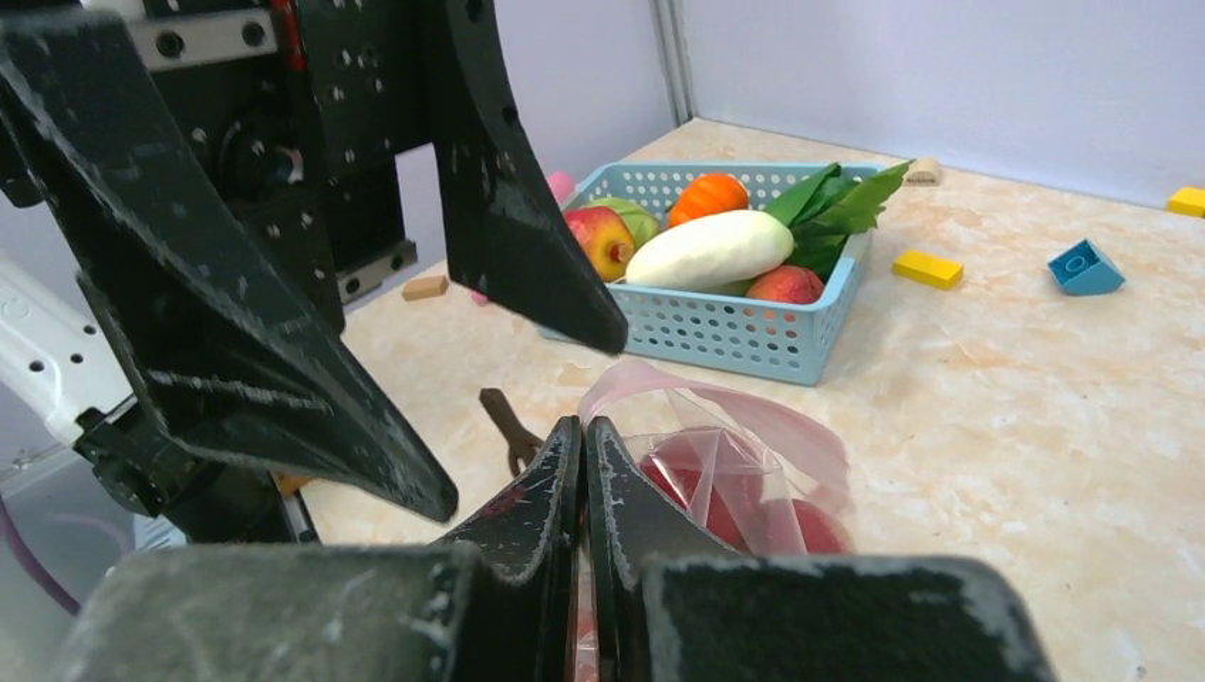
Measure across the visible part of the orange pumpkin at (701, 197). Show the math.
Physical span ≈ 6.3 cm
Opposite edges: (675, 204), (743, 186)
Span in pixels = √((743 − 675)² + (204 − 186)²) = 70 px
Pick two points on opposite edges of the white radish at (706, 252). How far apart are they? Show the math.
Physical span ≈ 12.6 cm
Opposite edges: (628, 270), (790, 233)
Span in pixels = √((790 − 628)² + (270 − 233)²) = 166 px
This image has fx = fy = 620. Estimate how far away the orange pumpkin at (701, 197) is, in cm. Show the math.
Distance = focal length × physical span / span in pixels = 620 × 6.3 / 70 = 55.8 cm
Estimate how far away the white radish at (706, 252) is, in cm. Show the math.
Distance = focal length × physical span / span in pixels = 620 × 12.6 / 166 = 47.1 cm
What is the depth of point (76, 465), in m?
0.633
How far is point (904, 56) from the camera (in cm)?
65.5
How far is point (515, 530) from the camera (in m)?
0.081
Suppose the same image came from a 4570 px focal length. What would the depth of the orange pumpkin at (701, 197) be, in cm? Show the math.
Distance = focal length × physical span / span in pixels = 4570 × 6.3 / 70 = 411.3 cm
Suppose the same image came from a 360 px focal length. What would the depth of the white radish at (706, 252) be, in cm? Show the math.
Distance = focal length × physical span / span in pixels = 360 × 12.6 / 166 = 27.3 cm
